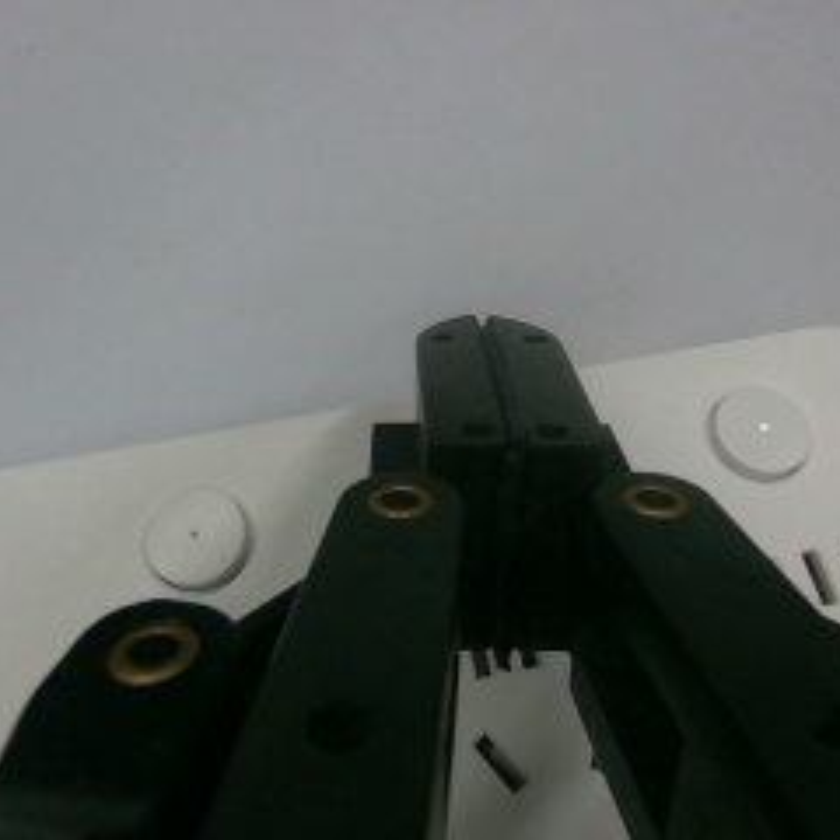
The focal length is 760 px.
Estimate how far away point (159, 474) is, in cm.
11.2
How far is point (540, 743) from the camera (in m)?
0.095
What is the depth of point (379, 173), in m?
0.180
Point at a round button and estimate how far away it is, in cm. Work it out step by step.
Pixel: (757, 425)
Edge pixels: (712, 435), (810, 435)
Size in the image = 810 − 712 = 98 px
Physical size ≈ 1.5 cm
Distance = focal length × physical size / size in the image = 760 × 1.5 / 98 = 11.6 cm
